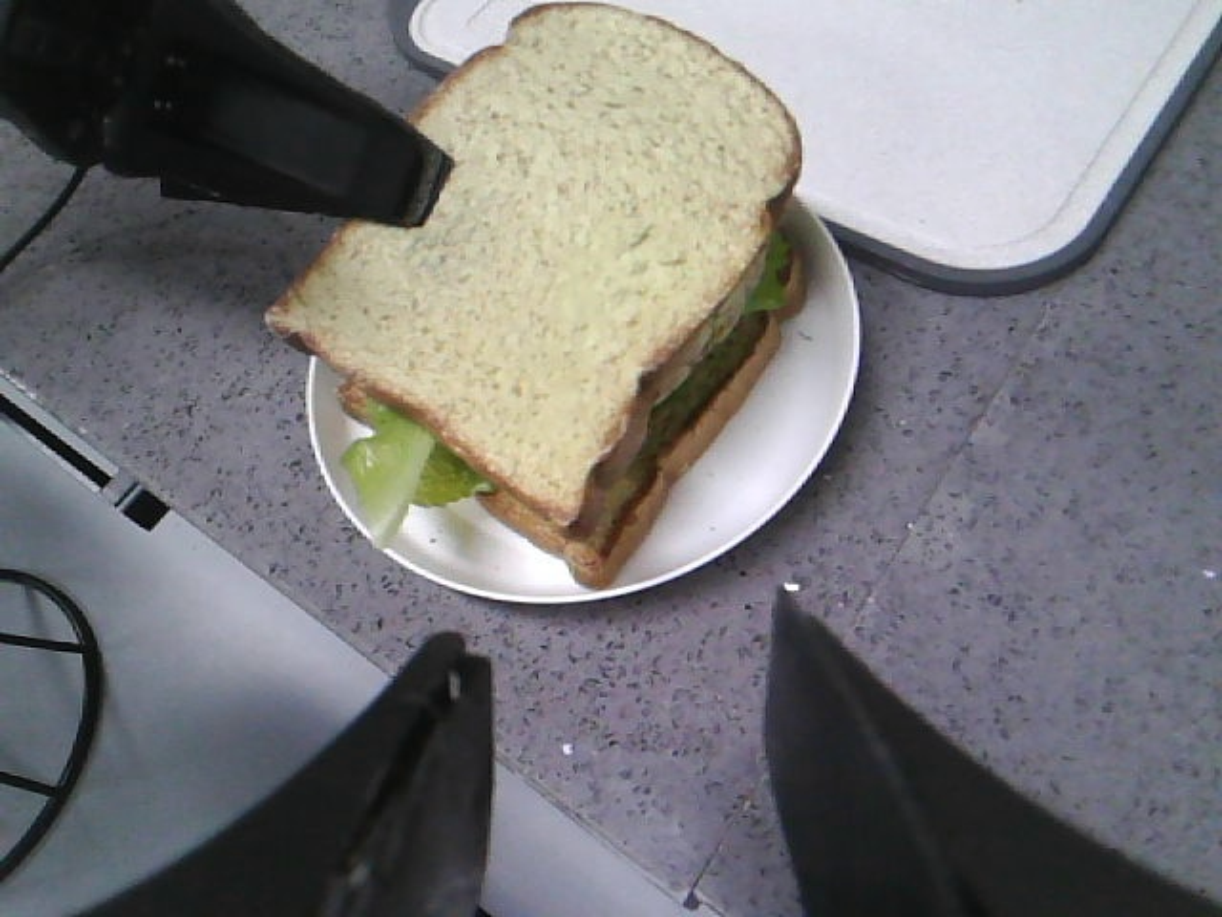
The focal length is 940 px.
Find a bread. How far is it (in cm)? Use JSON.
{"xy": [587, 249], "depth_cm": 26.0}
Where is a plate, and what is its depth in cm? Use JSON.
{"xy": [770, 447], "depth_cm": 29.2}
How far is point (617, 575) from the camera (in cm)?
27.4
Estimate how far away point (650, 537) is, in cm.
28.6
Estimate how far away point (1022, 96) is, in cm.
34.7
